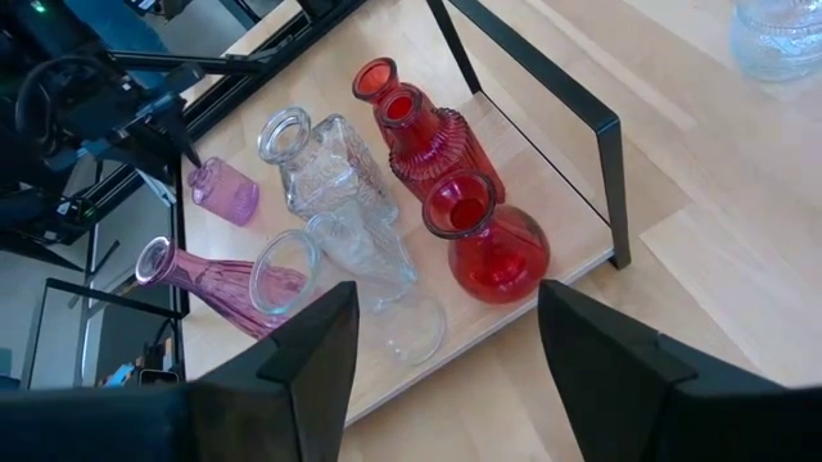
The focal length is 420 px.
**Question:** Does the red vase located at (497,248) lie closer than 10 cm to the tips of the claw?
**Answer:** no

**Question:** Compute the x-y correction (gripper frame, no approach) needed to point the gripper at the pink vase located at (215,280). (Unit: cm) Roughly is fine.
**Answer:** 15 to the left / 9 down

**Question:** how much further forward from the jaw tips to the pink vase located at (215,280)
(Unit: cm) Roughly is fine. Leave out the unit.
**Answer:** 18

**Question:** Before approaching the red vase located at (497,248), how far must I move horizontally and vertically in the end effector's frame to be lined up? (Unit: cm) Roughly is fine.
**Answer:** 4 to the right / 5 down

